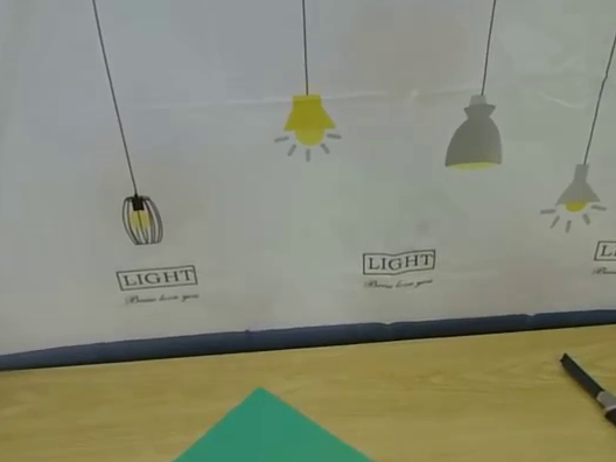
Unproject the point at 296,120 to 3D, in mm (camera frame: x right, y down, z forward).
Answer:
(-11, -128, 601)

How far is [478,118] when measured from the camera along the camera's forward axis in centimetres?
62.1

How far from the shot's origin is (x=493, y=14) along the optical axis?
1.813ft

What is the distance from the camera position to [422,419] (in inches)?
25.54

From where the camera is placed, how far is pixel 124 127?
59.1 cm

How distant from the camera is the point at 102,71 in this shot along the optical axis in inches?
21.93

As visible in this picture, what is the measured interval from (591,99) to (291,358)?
0.481 meters

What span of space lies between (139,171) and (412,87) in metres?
0.305

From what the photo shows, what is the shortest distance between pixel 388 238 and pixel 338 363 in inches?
7.19

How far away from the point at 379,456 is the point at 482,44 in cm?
47.9

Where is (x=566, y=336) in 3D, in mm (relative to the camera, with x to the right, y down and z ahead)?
(337, 151, 772)

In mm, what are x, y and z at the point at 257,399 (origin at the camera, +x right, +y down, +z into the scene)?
(-58, 212, 688)

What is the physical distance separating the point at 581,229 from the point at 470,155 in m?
0.185

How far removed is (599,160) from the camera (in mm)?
652

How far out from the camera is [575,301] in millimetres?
766

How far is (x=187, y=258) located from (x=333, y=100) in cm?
27.0

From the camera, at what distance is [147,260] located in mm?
694

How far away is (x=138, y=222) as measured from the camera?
0.661m
